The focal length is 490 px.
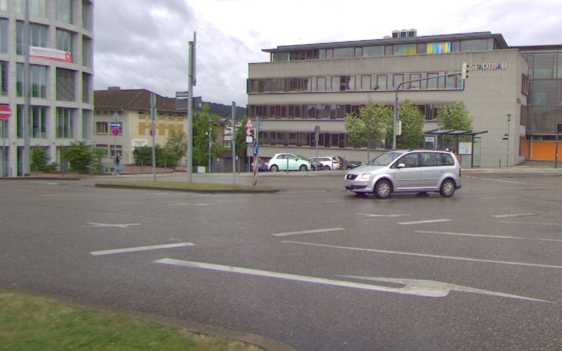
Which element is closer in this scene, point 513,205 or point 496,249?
point 496,249

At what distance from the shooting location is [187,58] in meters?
18.9

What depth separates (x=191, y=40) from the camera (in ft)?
59.4

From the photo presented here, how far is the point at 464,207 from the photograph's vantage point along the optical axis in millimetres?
12209

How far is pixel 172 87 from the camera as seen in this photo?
19506 millimetres

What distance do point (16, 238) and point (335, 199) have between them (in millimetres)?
8201

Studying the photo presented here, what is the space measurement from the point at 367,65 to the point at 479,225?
4709 cm

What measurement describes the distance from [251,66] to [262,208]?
53569 millimetres

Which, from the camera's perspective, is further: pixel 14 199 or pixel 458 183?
pixel 458 183

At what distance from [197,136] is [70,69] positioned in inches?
819

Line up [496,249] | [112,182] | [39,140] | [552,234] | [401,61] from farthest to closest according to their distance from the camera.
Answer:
[401,61], [39,140], [112,182], [552,234], [496,249]

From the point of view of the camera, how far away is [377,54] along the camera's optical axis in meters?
53.8

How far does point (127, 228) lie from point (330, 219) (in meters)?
3.88

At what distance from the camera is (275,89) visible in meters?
61.6

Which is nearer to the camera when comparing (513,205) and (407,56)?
(513,205)

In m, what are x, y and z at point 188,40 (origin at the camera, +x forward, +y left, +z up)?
(18.89, 3.39, 4.87)

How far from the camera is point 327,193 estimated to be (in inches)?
633

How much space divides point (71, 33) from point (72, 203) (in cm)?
4422

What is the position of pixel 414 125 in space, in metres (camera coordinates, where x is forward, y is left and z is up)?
(42.23, -11.88, 4.25)

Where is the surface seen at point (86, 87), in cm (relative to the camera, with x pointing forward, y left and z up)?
(5520, 2026, 907)

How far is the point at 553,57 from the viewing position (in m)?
55.6

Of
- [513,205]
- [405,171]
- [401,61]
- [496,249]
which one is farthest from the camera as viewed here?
[401,61]

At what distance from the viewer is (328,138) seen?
57.9m
